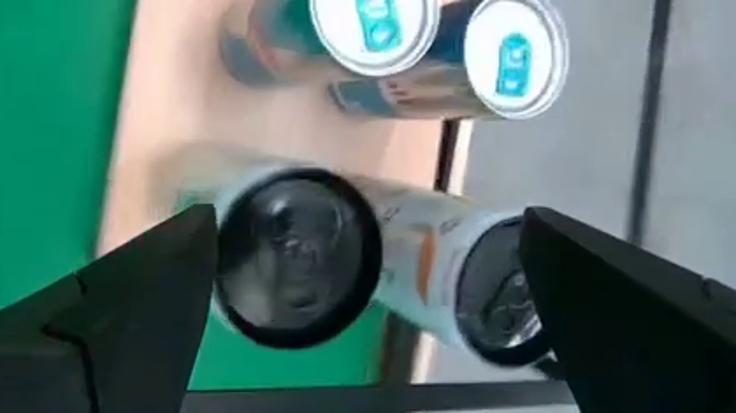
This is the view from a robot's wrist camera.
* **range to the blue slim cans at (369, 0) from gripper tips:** 117 mm.
